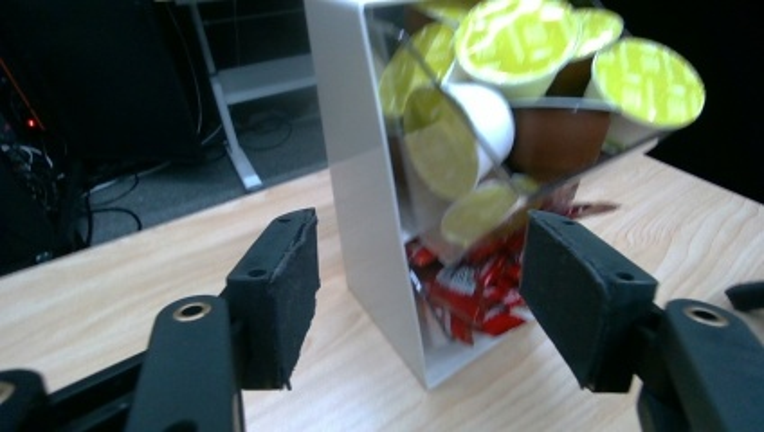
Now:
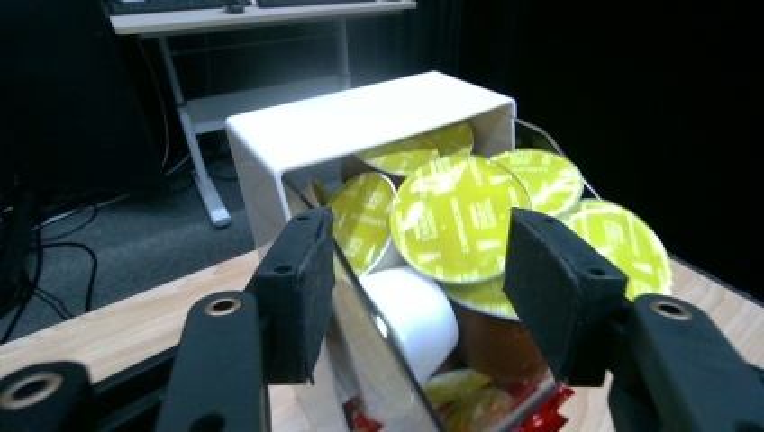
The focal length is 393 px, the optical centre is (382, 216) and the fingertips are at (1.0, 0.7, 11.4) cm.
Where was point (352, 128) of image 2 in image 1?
out of view
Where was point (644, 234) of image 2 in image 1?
[679, 65]
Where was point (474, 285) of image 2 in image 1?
[530, 84]
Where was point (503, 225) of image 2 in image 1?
[553, 40]
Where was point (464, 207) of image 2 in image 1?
[518, 30]
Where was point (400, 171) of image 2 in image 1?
[459, 19]
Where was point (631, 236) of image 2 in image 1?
[667, 67]
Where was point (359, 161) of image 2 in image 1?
[421, 15]
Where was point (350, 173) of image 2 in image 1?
[413, 29]
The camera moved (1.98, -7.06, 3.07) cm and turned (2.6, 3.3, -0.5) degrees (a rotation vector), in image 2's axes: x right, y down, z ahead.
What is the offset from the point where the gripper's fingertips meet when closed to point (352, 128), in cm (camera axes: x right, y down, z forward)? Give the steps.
Same point in image 1: out of view, so can't triangulate
Estimated depth ≈ 17.9 cm
Right of the camera = (x - centre x) * depth / focal length = (352 - 382) * 17.9 / 393 = -1.4 cm
Down from the camera = (y - centre y) * depth / focal length = (128 - 216) * 17.9 / 393 = -4.0 cm
From the fingertips = (right, down, depth) - fingertips = (-1.4, -4.0, 17.9) - (1.0, 0.7, 11.4) = (-2.4, -4.7, 6.5) cm
Between the fingers? no
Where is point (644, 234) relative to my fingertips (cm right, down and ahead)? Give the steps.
Same point in image 1: (679, 65)
Lens distortion: small
Without the rotation = (679, 65) rotated by (-2.6, -3.3, 0.5) degrees = (642, 93)
Shift in y = 93 - 234 = -141 px
Pixels from centre = 93 - 216 = -123 px
Depth = (focal length * move down - pixels from centre * move ahead) / shift = (393 * (-7.06) - (-123) * 3.07) / (-141) = (-2774.58 - (-377.61)) / (-141) = -2396.97 / (-141) = 17.0 cm
Right of the camera ≈ 11.5 cm
Down from the camera ≈ 0.8 cm
From the fingertips = (right, down, depth) - fingertips = (11.5, 0.8, 17.0) - (1.0, 0.7, 11.4) = (10.5, 0.1, 5.6) cm
Between the fingers? no
